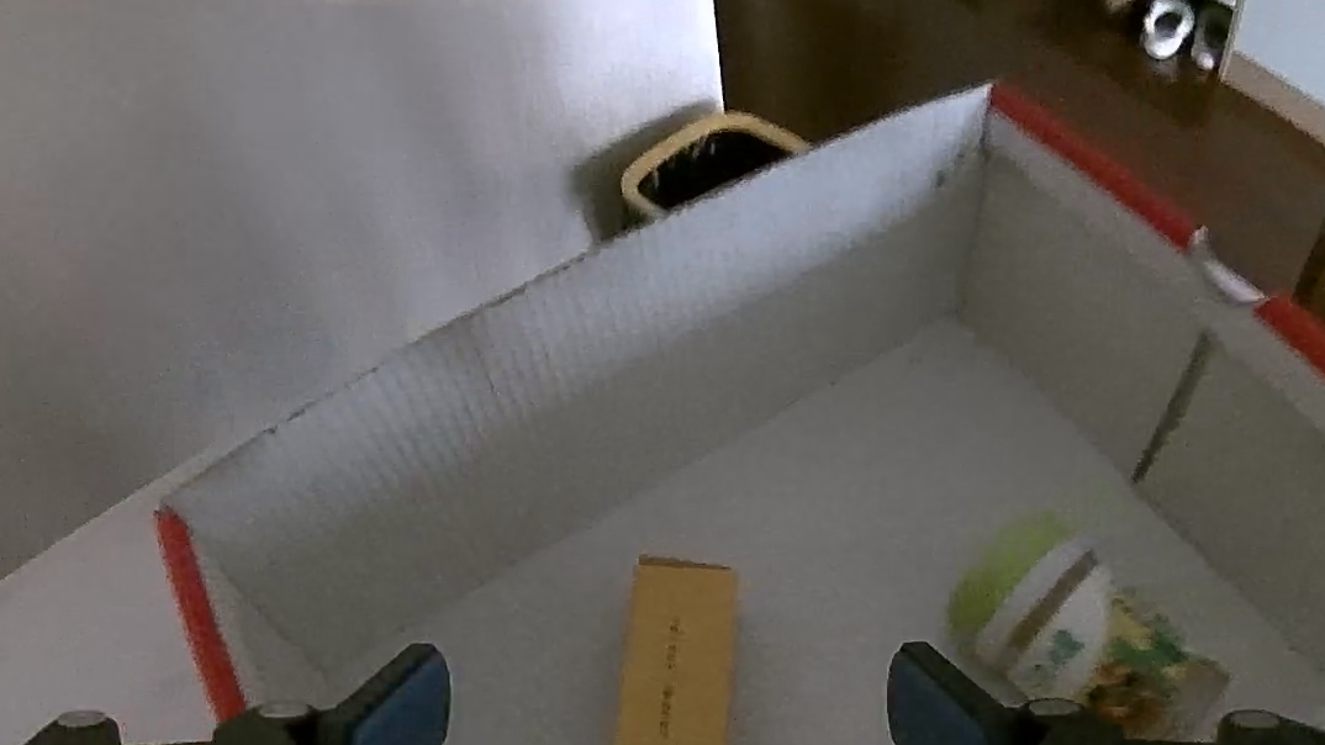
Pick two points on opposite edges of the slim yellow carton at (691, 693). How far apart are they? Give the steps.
Real size ≈ 3.0 cm
Edge pixels: (619, 689), (732, 696)
Size in pixels = √((732 - 619)² + (696 - 689)²) = 113 px
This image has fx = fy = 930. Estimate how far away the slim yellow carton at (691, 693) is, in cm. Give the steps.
Depth = focal length · real size / size in pixels = 930 · 3.0 / 113 = 24.7 cm
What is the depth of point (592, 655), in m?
0.278
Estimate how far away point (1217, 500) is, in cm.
25.4
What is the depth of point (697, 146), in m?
1.188
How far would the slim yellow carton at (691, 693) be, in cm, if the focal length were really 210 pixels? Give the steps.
Depth = focal length · real size / size in pixels = 210 · 3.0 / 113 = 5.6 cm
